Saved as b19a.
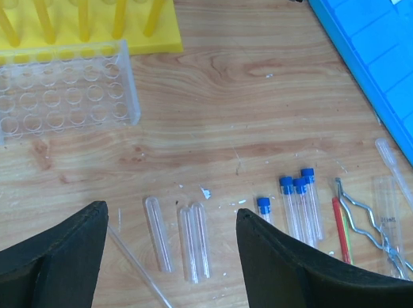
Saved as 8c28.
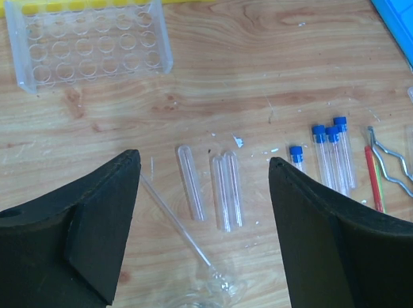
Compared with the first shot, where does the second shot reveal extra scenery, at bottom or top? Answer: bottom
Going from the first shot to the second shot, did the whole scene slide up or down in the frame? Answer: up
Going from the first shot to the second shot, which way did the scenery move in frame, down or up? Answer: up
